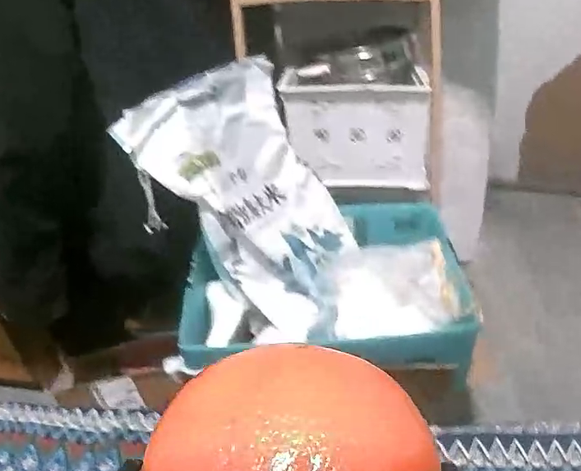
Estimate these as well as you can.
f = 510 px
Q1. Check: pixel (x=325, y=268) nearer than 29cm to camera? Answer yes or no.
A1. no

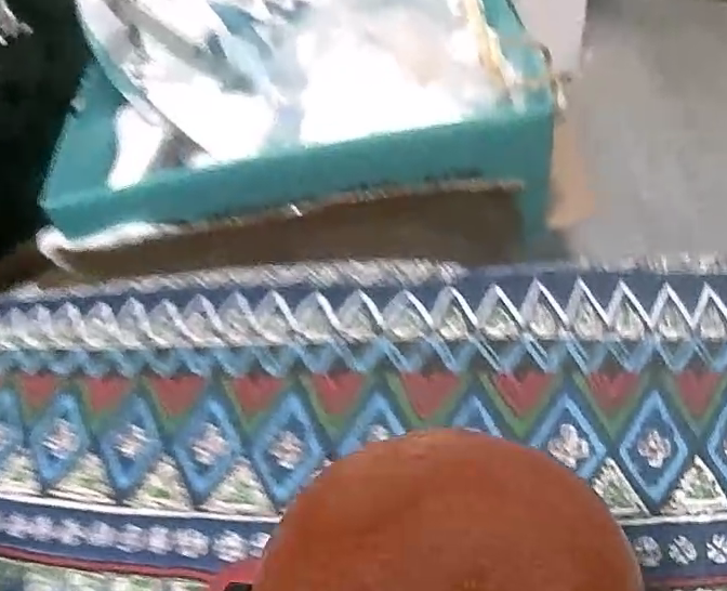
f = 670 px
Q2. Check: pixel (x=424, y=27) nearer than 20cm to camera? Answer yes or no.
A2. no

